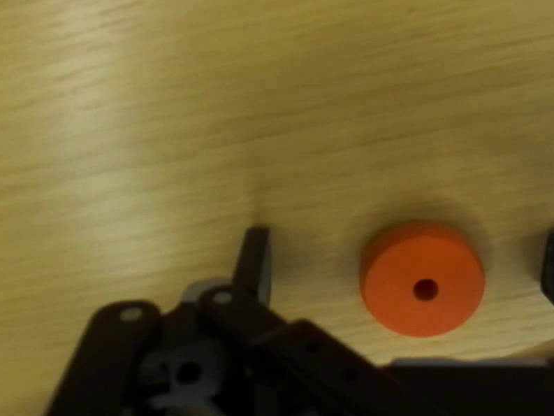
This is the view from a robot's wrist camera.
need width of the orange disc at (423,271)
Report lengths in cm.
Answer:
4 cm
